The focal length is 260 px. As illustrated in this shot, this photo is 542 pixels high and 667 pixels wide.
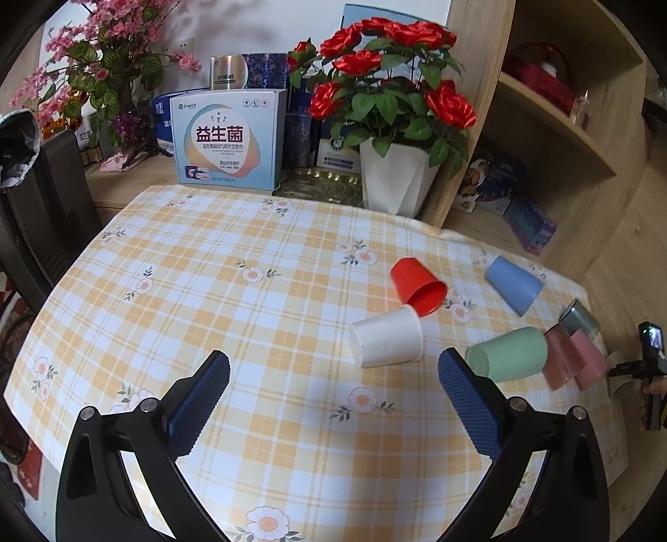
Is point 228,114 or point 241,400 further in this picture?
point 228,114

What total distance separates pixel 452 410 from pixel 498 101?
2.538ft

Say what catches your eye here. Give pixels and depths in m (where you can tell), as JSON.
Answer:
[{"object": "rose pot", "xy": [396, 179], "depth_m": 0.413}, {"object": "blue cup", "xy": [515, 284], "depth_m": 0.343}, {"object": "wooden shelf", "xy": [554, 124]}, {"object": "green cup", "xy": [508, 358], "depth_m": 0.233}, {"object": "white cup", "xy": [387, 341], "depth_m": 0.238}, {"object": "red cup", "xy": [417, 284], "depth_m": 0.293}]

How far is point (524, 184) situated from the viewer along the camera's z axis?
0.628m

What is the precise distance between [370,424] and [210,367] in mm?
191

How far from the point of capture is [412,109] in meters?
0.291

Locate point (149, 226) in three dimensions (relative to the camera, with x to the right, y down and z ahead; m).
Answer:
(-0.327, -0.092, 0.371)

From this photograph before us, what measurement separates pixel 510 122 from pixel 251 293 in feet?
2.670

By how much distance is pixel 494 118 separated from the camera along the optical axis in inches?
20.57

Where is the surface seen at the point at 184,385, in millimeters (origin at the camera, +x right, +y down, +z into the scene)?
(-54, 40, 77)

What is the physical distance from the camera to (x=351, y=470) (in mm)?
186

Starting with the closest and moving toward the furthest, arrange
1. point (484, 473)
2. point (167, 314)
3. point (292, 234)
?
point (484, 473) → point (167, 314) → point (292, 234)

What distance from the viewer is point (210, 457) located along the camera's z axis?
17.2 cm

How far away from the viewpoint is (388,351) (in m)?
0.238

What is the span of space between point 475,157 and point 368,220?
1.175ft

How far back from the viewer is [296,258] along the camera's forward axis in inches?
14.49

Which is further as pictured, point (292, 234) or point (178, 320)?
point (292, 234)

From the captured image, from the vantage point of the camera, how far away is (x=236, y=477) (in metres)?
0.165
